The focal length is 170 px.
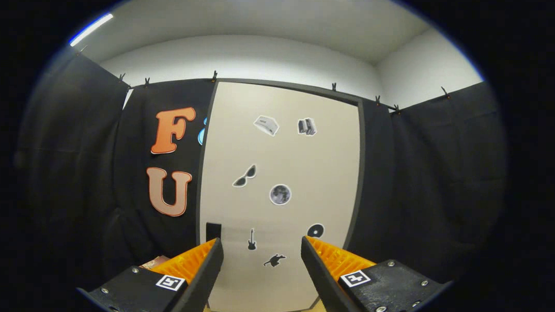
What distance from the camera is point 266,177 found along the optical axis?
1.069 feet

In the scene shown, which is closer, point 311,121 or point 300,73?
point 311,121

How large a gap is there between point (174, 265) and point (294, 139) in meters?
0.314

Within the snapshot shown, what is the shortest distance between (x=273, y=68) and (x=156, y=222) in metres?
1.410

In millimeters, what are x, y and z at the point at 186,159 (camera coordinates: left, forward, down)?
(490, 822, 16)

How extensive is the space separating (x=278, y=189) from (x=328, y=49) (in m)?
1.660

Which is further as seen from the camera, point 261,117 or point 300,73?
point 300,73

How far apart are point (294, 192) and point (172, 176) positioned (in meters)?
0.763

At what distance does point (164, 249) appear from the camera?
69.6 cm

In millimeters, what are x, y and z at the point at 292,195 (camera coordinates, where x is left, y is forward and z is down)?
(-31, 328, 88)

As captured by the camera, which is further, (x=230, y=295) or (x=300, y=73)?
(x=300, y=73)

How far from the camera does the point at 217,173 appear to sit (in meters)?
0.315

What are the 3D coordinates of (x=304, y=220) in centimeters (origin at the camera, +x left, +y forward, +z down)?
(-5.9, 32.4, 15.1)

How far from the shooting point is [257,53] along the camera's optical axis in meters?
1.114

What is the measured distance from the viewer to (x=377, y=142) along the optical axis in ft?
2.991

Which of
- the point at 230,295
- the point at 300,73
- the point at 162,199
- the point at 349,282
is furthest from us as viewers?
the point at 300,73

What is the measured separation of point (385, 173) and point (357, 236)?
18.09 inches

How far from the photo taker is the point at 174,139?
0.834 m

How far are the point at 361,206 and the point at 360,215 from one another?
6.1 cm

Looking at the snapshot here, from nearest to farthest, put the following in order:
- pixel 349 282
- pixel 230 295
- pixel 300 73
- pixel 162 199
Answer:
1. pixel 349 282
2. pixel 230 295
3. pixel 162 199
4. pixel 300 73

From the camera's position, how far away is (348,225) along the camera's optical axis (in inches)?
13.24

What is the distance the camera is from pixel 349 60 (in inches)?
50.84

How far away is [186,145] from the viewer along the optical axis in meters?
0.837
